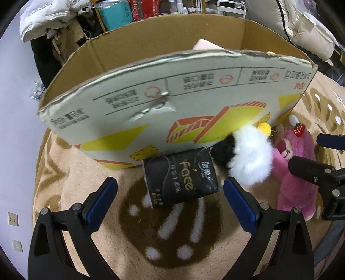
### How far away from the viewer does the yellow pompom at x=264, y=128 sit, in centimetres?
10.7 centimetres

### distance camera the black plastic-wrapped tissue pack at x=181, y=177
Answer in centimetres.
11.2 centimetres

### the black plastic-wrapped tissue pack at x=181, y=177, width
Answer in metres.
0.044 metres

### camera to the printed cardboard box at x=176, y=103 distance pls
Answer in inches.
2.8 inches

